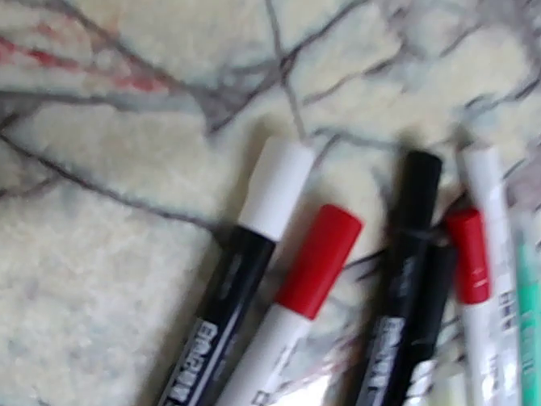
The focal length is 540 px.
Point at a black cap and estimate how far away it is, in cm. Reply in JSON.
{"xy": [419, 193], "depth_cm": 18.8}
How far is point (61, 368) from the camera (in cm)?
15.9
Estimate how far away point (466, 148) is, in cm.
21.0
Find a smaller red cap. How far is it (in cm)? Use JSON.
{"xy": [471, 257], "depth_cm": 19.6}
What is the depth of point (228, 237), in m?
0.176
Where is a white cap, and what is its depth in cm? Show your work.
Location: (281, 181)
Opposite edges: (255, 232), (296, 138)
Size in the image = sqrt((296 - 255)**2 + (232 - 138)**2) = 103 px
Actual size ~ 3.3 cm
Depth = focal length * actual size / size in the image = 540 * 3.3 / 103 = 17.3 cm
